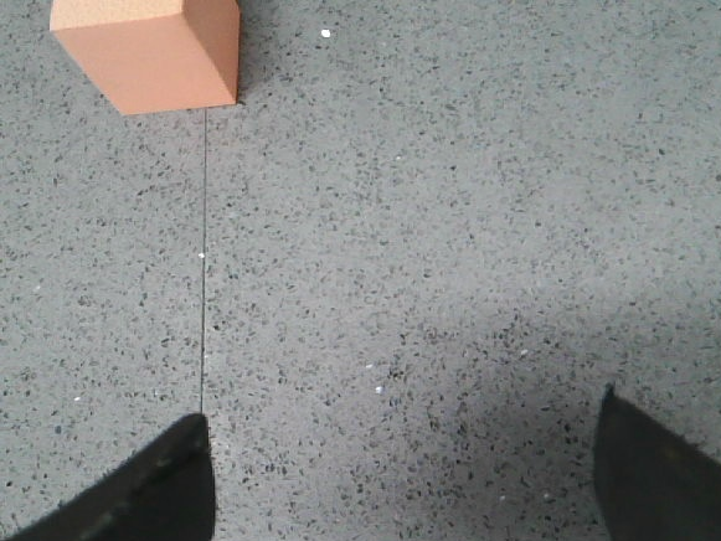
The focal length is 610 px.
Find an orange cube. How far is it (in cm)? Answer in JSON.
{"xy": [153, 50], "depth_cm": 27.3}
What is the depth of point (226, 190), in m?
0.30
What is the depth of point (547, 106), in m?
0.30
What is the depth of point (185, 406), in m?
0.26
